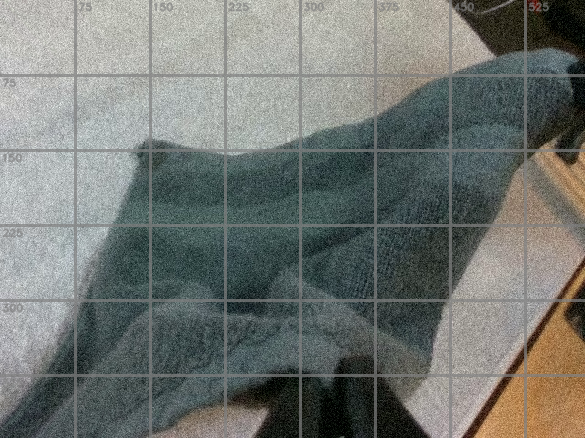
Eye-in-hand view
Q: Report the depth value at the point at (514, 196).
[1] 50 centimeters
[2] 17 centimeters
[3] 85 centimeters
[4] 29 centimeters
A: 1
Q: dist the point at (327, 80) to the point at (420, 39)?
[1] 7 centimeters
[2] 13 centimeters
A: 2
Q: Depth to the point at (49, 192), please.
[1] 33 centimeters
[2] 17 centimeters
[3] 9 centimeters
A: 1
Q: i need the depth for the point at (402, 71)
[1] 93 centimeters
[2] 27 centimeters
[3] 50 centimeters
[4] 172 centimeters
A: 3
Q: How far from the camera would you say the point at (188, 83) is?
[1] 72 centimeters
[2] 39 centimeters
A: 2
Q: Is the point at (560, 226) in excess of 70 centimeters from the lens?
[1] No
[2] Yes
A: 1
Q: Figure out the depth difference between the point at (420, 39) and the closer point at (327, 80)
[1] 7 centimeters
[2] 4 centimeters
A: 1
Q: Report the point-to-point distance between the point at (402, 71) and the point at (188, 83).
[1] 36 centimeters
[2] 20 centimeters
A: 2
